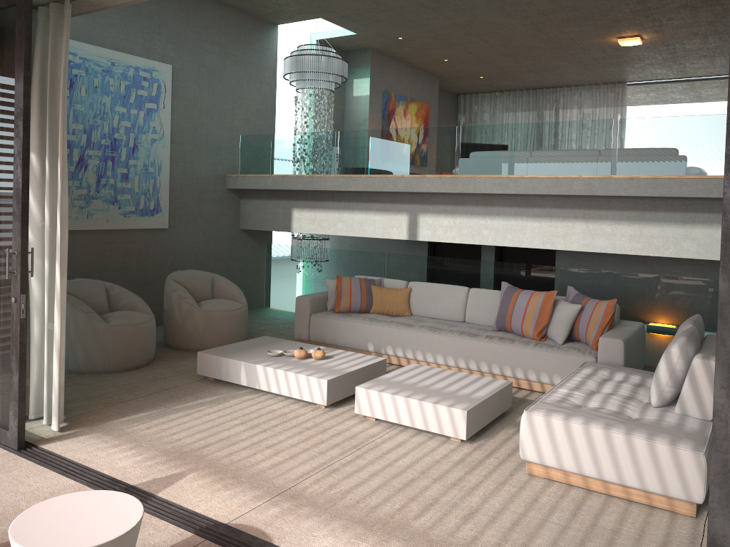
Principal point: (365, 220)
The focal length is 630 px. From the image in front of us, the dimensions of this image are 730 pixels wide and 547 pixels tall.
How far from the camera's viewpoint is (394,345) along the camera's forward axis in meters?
6.29

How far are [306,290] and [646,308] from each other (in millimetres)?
4522

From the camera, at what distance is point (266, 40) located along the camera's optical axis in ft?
30.8

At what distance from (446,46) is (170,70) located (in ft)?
15.6

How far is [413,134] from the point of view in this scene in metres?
7.44

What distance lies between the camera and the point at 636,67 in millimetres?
11640

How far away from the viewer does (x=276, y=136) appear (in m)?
8.58

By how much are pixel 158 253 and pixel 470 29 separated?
18.3ft

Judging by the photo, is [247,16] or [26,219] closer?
[26,219]

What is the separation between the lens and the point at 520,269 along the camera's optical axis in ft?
24.1

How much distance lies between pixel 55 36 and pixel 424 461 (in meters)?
3.76

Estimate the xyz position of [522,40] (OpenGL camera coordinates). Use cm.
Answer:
(251, 287, -1002)

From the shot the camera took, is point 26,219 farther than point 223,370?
No

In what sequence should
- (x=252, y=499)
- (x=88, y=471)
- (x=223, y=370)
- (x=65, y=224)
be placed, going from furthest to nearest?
(x=223, y=370), (x=65, y=224), (x=88, y=471), (x=252, y=499)

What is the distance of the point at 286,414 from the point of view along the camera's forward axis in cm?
478

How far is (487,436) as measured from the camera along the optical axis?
4466 millimetres

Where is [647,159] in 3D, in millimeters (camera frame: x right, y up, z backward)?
(2721, 586, -6064)

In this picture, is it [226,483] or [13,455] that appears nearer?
[226,483]

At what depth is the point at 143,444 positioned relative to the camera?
4118 mm

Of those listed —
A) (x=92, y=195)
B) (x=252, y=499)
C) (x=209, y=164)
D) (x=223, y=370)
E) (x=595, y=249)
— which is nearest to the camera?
(x=252, y=499)

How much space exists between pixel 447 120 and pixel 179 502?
12.3 metres

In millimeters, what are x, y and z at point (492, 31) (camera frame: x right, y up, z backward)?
(1947, 2878, -9585)

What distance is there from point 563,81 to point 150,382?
34.9 feet
